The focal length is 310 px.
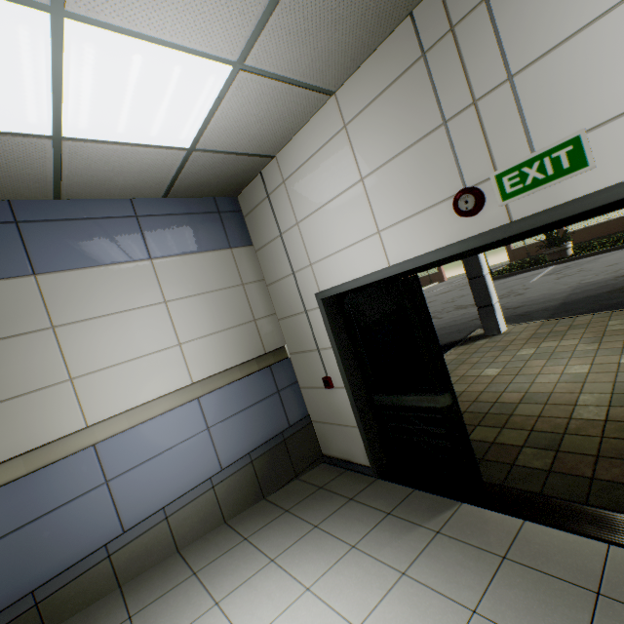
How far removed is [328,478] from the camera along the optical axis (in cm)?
390

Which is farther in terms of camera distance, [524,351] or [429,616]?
[524,351]

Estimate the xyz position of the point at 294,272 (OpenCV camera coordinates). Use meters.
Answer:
(-0.21, -0.49, 3.84)

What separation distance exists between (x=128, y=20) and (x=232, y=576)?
387 centimetres

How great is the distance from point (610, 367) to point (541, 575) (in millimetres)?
3764

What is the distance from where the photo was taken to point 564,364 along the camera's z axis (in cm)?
497

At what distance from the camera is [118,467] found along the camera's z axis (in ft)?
9.68

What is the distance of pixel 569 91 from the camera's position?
173cm

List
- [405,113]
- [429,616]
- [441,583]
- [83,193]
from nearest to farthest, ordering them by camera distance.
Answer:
[429,616]
[441,583]
[405,113]
[83,193]

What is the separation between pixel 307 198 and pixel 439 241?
5.07 ft

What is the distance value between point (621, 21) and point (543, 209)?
893 mm

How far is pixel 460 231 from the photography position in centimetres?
233

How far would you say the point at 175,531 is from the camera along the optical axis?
3121 millimetres

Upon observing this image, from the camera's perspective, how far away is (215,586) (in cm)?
253

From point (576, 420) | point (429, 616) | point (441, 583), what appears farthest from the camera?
point (576, 420)

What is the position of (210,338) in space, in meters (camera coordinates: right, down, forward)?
(-1.22, 0.32, 3.72)

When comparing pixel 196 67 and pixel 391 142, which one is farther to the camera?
pixel 391 142

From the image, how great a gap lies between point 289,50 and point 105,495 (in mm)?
3959

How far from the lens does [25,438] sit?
2.60 meters

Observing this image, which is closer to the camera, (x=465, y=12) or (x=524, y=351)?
(x=465, y=12)

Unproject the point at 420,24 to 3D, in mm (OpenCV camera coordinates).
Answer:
(758, -2002, 2176)

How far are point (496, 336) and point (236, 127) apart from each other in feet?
24.3

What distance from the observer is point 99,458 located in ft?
9.43
